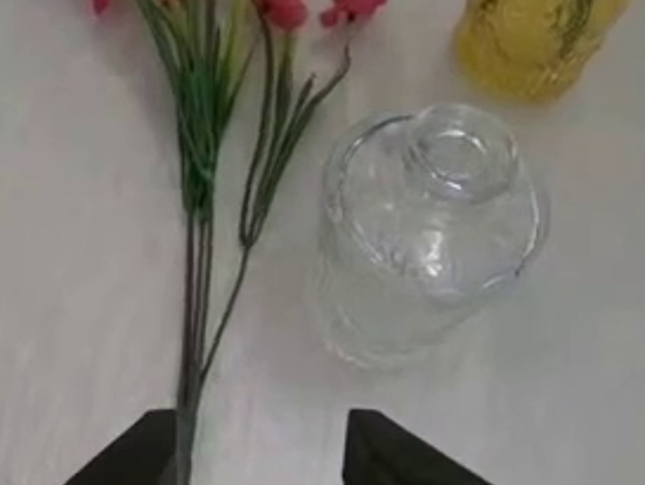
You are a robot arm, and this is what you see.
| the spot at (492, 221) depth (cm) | 24 |
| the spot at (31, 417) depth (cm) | 25 |
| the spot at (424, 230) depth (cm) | 23 |
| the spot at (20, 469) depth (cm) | 24 |
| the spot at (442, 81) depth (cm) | 39 |
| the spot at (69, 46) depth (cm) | 35 |
